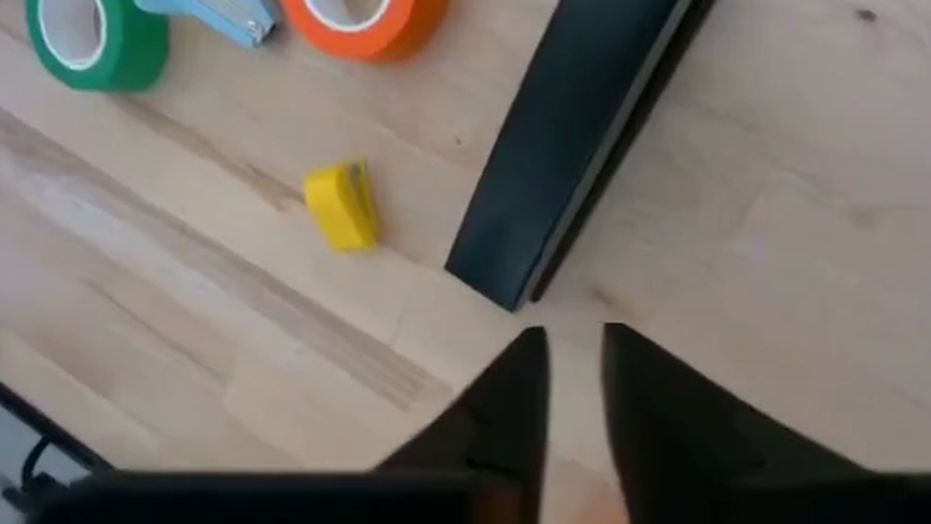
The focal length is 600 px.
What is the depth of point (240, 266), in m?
0.303
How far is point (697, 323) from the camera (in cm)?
22.8
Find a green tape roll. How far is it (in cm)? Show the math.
Location: (100, 41)
Edge pixels: (28, 19), (166, 19)
Span in pixels = 166 − 28 = 138 px
Real span ≈ 6.6 cm
Distance = focal length × real span ÷ span in pixels = 600 × 6.6 ÷ 138 = 28.7 cm
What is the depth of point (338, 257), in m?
0.280
